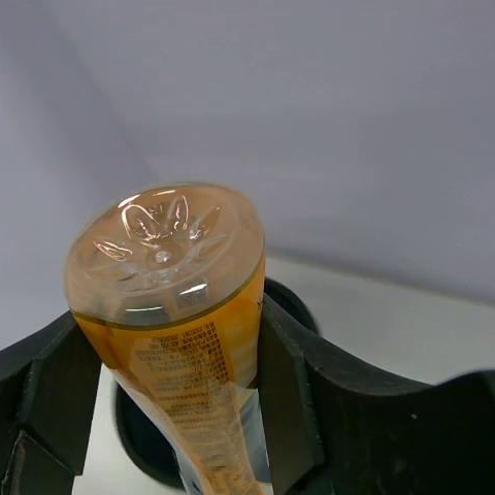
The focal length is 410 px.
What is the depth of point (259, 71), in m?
0.479
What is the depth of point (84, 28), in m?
0.600
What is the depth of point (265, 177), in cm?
62.2
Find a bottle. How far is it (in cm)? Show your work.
Position in the image: (186, 371)
Opposite edges: (91, 342), (257, 337)
Size in pixels = √((257 − 91)² + (342 − 337)²) = 166 px
Real size ≈ 4.8 cm
Depth = focal length × real size / size in pixels = 410 × 4.8 / 166 = 11.9 cm
